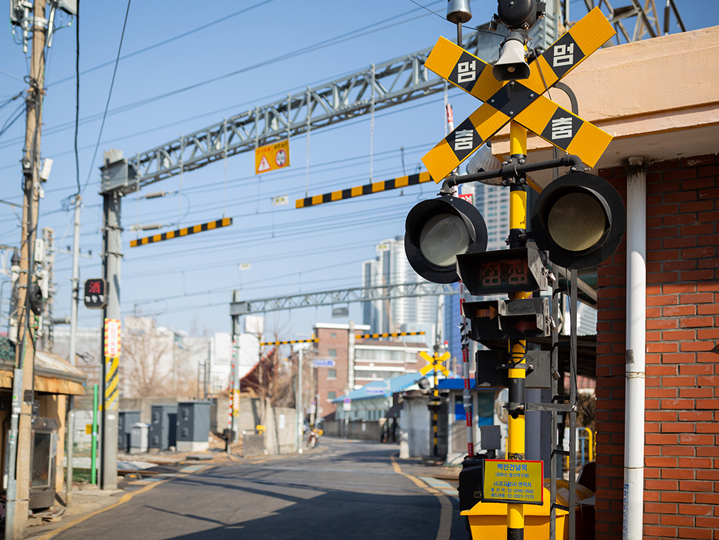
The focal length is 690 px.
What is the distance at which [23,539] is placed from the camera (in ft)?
33.8

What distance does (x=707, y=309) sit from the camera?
566cm

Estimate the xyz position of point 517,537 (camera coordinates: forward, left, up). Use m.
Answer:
(4.45, -1.02, -1.72)

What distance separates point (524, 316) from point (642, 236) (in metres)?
2.14

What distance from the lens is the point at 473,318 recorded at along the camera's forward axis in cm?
452

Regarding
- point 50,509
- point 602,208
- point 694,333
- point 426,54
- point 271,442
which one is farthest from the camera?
point 271,442

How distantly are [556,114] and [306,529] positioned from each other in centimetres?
784

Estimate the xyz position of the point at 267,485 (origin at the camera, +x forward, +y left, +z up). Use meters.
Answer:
(16.51, 2.17, -5.11)

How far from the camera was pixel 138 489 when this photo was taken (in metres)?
16.2

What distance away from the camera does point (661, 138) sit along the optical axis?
224 inches

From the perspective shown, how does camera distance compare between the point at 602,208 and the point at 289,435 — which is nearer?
the point at 602,208

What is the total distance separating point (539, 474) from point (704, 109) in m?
3.22

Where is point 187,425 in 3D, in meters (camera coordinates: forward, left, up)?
(28.78, 7.13, -6.41)

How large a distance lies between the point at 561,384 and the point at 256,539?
199 inches

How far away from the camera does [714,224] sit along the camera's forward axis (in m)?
5.72

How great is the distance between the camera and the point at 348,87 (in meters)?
16.6

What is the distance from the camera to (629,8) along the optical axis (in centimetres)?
981

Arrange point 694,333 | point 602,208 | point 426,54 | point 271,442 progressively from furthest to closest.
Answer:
point 271,442, point 426,54, point 694,333, point 602,208

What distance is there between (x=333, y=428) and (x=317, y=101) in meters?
57.3

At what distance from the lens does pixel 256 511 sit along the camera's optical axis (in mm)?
12180

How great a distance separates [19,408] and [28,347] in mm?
1009

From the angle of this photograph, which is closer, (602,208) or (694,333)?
(602,208)

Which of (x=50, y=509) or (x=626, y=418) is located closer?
(x=626, y=418)
